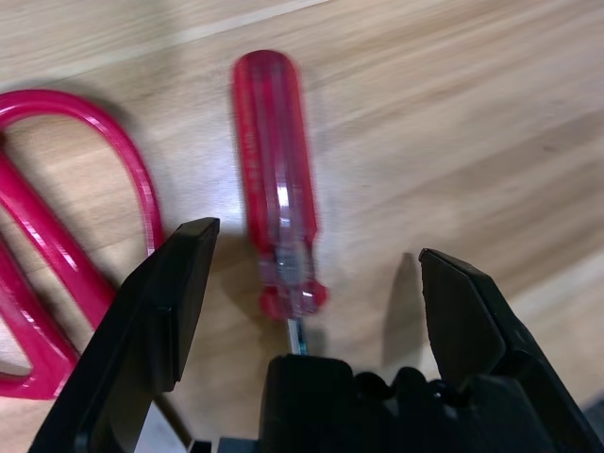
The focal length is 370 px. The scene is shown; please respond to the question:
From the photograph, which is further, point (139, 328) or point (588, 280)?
point (588, 280)

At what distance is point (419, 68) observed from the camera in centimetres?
15.1

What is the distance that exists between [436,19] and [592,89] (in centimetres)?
7.7

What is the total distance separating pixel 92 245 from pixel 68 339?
3.2cm

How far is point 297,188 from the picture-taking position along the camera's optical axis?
0.388 ft

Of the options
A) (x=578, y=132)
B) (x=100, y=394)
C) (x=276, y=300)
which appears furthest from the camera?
(x=578, y=132)

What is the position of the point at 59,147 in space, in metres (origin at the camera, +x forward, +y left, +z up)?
(0.130, 0.083, 0.029)

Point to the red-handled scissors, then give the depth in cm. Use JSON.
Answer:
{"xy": [58, 246], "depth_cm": 12.1}

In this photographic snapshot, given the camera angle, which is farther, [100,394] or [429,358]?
[429,358]

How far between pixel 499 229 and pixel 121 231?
14.3cm

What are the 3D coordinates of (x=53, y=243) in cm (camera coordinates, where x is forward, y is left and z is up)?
(12.1, 7.9, -0.5)

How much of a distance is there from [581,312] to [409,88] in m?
0.115

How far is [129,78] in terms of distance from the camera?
13.6 centimetres

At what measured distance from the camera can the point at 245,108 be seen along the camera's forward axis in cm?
12.0

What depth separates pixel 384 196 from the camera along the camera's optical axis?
14.3 centimetres

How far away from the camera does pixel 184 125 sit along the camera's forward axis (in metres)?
0.136

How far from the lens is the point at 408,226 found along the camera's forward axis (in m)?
0.143

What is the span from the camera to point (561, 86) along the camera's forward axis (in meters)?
0.160

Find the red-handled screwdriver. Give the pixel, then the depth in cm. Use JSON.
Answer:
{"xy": [276, 208], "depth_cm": 11.7}
